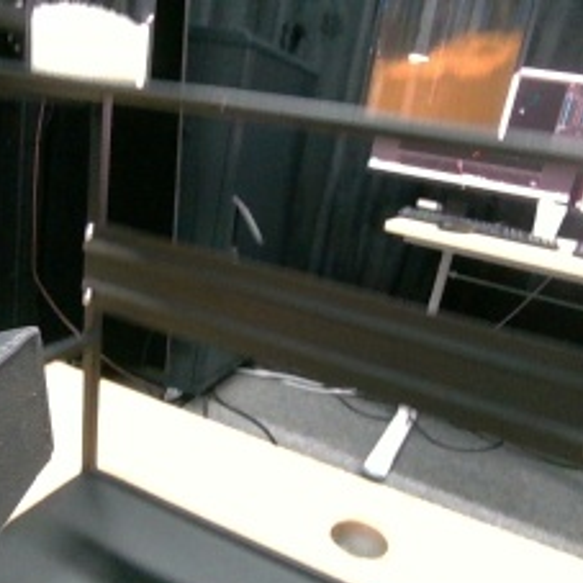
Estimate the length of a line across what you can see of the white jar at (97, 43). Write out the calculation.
Real span ≈ 5.5 cm
Endpoints: (29, 36), (149, 49)
Span in the image = √((149 − 29)² + (49 − 36)²) = 121 px
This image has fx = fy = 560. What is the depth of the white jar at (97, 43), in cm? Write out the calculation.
Distance from the camera = focal length × real span / span in the image = 560 × 5.5 / 121 = 25.5 cm
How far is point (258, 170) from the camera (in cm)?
184.2
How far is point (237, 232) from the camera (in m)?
1.84
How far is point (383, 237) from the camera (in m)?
2.17
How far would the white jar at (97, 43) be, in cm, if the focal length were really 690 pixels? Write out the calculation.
Distance from the camera = focal length × real span / span in the image = 690 × 5.5 / 121 = 31.4 cm
